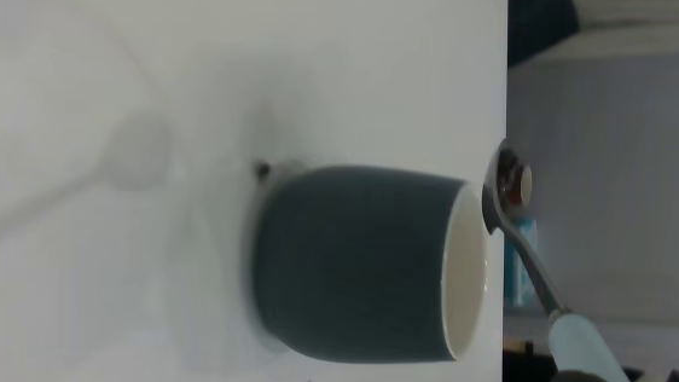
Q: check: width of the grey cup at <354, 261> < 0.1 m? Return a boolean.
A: false
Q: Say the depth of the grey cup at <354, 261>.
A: Roughly 0.314 m from the viewpoint.
